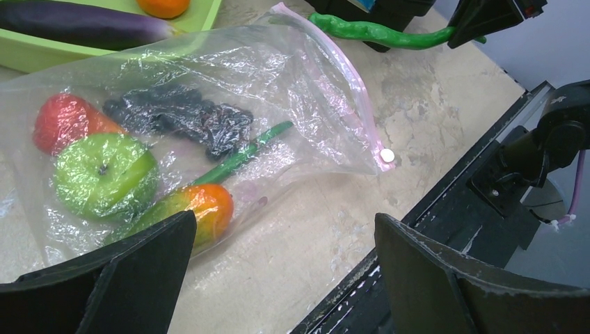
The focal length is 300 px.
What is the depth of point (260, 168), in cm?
30.0
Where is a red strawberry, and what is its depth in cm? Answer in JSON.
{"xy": [70, 120], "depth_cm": 25.2}
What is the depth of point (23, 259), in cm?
25.2
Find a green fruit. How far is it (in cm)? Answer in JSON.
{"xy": [105, 179], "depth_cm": 23.0}
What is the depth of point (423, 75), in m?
0.527
